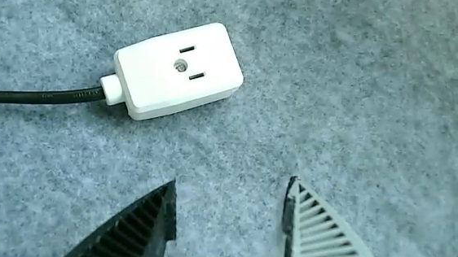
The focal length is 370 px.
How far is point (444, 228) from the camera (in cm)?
18.4
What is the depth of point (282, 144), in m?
0.17
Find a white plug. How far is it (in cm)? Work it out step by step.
Location: (170, 73)
Endpoints: (104, 92), (235, 54)
Size in the image = sqrt((235 - 104)^2 + (92 - 54)^2) = 136 px
Real size: about 5.7 cm
Depth = focal length * real size / size in the image = 370 * 5.7 / 136 = 15.5 cm
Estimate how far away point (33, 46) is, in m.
0.16
